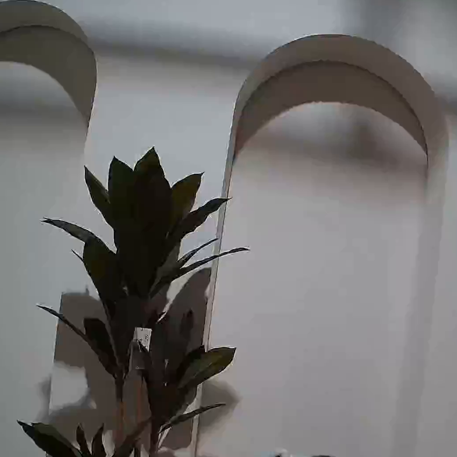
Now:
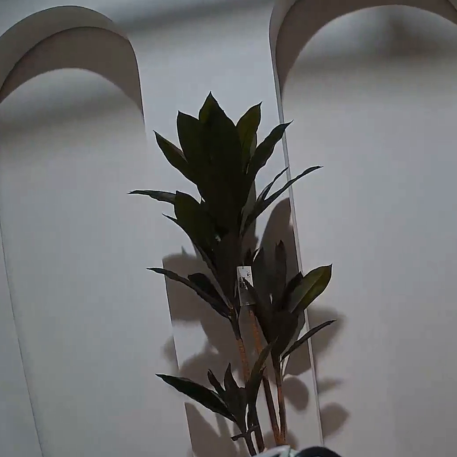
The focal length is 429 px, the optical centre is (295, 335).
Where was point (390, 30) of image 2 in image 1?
[355, 131]
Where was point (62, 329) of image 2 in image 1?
out of view
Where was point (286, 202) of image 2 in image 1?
[207, 272]
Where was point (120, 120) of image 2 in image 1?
[65, 133]
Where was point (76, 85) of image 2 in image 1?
[30, 84]
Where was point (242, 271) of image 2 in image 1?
[140, 333]
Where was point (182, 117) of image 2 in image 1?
[116, 164]
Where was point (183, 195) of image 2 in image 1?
[97, 240]
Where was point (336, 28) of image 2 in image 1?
[305, 114]
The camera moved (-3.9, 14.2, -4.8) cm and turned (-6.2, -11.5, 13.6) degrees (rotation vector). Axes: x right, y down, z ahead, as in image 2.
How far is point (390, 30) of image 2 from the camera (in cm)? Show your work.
In image 1: (355, 131)
Lens distortion: too large to triangulate
Depth by eye ≈ 158.8 cm
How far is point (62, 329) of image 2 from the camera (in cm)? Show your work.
In image 1: out of view, so can't triangulate
Depth by eye ≈ 183.4 cm
